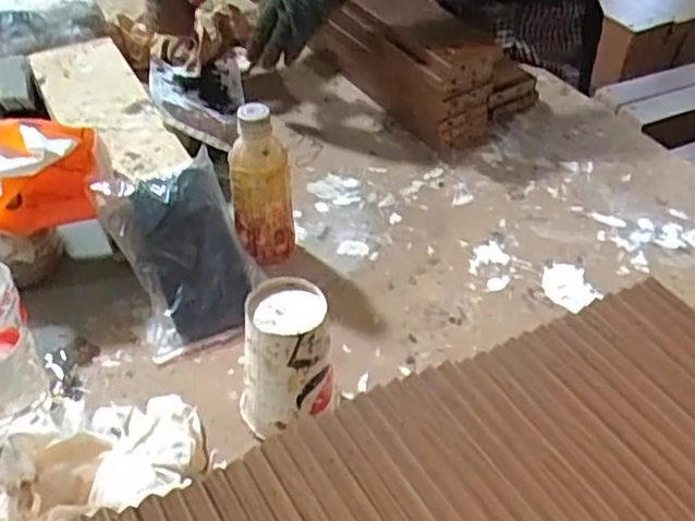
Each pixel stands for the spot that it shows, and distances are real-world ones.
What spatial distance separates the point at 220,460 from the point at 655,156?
64.8 cm

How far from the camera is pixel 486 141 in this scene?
914mm

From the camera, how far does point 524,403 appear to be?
50.2 cm

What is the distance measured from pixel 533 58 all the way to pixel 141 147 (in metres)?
0.59

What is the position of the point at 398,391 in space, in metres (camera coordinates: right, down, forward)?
(0.036, 0.094, 0.504)

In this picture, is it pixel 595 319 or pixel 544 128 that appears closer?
pixel 595 319

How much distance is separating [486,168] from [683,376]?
42.0 cm

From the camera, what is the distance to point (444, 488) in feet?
1.47

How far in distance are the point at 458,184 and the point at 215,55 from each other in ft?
1.35

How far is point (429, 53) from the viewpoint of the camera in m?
0.83

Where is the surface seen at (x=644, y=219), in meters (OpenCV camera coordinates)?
(0.340, -0.047, 0.808)

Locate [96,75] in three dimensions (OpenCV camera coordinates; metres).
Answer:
(-0.309, -0.227, 0.867)

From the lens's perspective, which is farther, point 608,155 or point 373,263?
point 608,155

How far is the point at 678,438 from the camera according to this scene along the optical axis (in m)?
0.48

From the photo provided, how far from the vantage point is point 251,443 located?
591 millimetres

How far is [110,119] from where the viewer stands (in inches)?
31.99

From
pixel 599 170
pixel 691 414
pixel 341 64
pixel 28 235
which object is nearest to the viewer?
pixel 691 414

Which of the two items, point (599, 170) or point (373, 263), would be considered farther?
point (599, 170)

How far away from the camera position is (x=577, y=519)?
439 mm

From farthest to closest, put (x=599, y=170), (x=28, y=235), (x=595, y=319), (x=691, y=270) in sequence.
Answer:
(x=599, y=170)
(x=691, y=270)
(x=28, y=235)
(x=595, y=319)

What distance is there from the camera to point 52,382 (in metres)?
0.64

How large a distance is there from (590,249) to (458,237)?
0.481ft

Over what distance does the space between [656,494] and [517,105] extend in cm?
59.7
